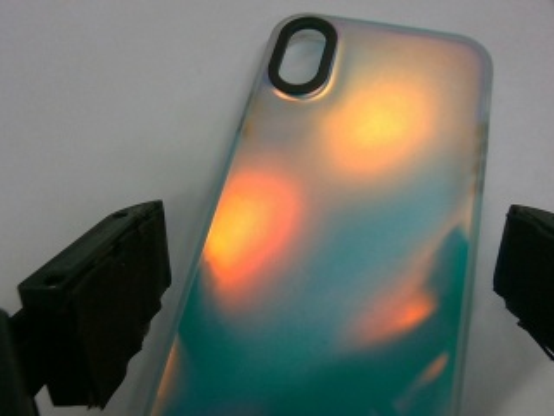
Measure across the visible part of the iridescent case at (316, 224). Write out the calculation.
True span ≈ 6.6 cm
Endpoints: (217, 213), (474, 242)
Span in pixels = √((474 − 217)² + (242 − 213)²) = 259 px
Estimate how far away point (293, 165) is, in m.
0.101
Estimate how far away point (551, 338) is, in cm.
7.3
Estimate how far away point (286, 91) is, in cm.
11.2
